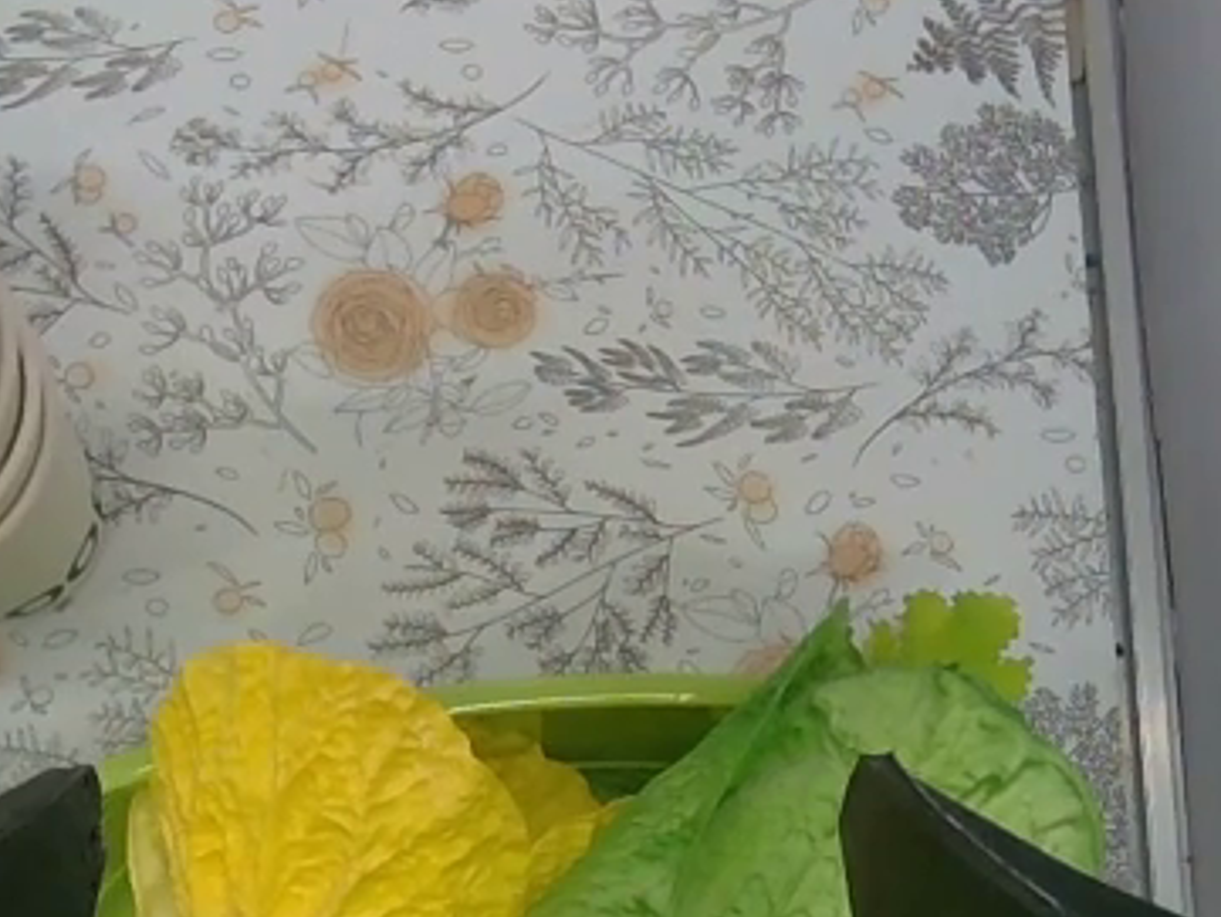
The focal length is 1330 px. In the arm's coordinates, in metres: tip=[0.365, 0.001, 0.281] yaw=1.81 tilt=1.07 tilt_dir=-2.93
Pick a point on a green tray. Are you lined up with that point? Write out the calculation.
Green tray: at (613, 729)
Spot straight below the gripper: (453, 842)
Offset right in the picture: about 0.044 m
Offset up in the picture: about 0.033 m
Picture right, in the arm's axes = (cos(yaw), sin(yaw)) = (cos(1.81), sin(1.81)) = (-0.237, 0.972)
Picture up, in the arm's axes = (-sin(yaw), cos(yaw)) = (-0.972, -0.237)
Move = offset right * picture right + offset up * picture up = 0.044 * (-0.237, 0.972) + 0.033 * (-0.972, -0.237) = (-0.043, 0.035) m
Goal = tip + move = (0.365, 0.001) + (-0.043, 0.035) = (0.322, 0.036) m
Length of the move = sqrt((-0.043)^2 + 0.035^2) = 0.055 m
Lined up (within 0.02 m)? 0.055 >= 0.02, so no
